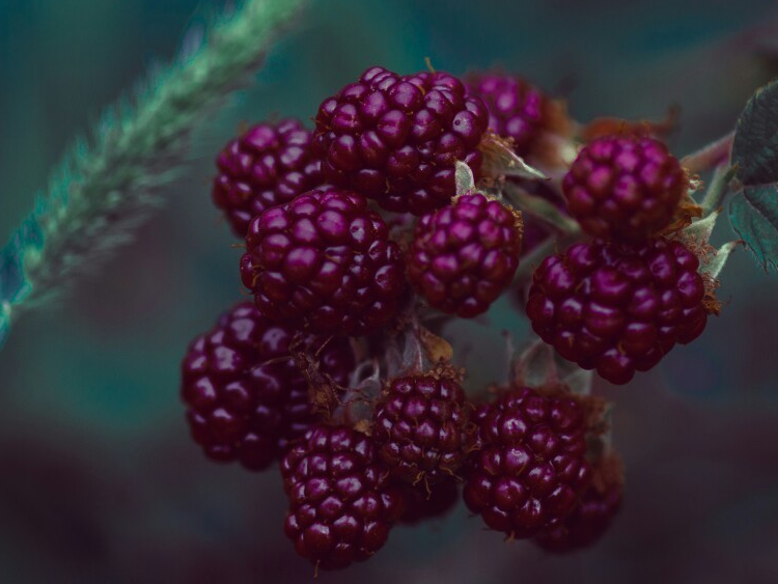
What does the blackberry cluster @ x=403, y=289 measure across? Reply in plain English. -> The span of the blackberry cluster @ x=403, y=289 from edge to edge is 2.3 inches.
Jaw opening for the ripe blackberry @ x=400, y=138? Reply in plain English. -> The width of the ripe blackberry @ x=400, y=138 is 0.7 inches.
